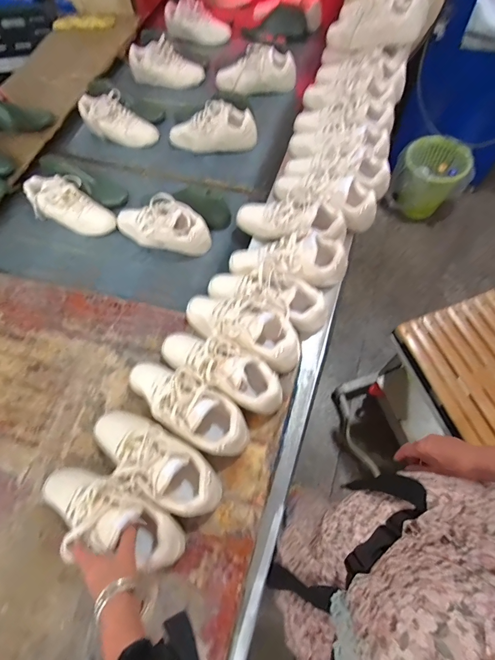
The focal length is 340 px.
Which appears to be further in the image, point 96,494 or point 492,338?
point 492,338

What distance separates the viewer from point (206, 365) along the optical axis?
0.627 m

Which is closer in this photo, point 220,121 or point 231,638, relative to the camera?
point 231,638

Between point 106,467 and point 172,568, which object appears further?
point 106,467

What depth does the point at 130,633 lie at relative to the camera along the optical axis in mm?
390

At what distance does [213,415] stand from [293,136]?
0.869 meters

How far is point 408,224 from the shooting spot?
2.044 meters

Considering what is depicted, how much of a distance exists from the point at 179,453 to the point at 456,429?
641mm

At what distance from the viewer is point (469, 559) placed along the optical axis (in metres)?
0.211

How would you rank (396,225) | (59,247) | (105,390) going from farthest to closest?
(396,225)
(59,247)
(105,390)

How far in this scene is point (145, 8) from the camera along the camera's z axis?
1636mm

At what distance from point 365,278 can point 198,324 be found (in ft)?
3.890

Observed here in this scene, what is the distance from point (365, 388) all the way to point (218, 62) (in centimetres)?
143.9

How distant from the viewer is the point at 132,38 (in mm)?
1354

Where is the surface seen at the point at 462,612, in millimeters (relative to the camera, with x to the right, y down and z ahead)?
(108, 142, 173)

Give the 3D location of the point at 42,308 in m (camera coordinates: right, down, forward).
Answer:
(-0.492, -0.052, 0.827)

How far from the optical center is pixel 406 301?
1663 mm

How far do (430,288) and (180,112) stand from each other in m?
1.360

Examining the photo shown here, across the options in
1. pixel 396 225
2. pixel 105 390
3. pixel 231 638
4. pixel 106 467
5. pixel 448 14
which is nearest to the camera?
pixel 231 638

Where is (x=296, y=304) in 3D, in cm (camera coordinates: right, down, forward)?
(11.1, -5.7, 78.3)

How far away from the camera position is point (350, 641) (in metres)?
0.205

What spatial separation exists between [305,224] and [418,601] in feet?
2.296

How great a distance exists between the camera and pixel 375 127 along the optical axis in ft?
3.174
